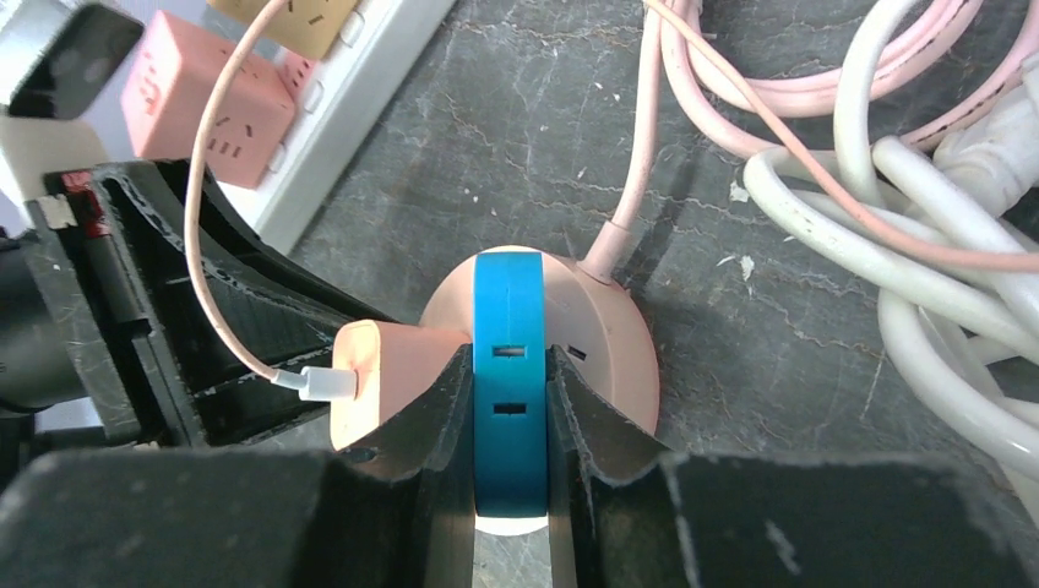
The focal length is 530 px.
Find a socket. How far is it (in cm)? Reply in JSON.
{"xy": [387, 31], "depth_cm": 26.0}
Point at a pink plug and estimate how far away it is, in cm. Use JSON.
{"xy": [181, 58], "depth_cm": 24.5}
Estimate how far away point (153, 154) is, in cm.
26.5
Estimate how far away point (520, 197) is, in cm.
23.1
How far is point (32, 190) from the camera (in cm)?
15.3
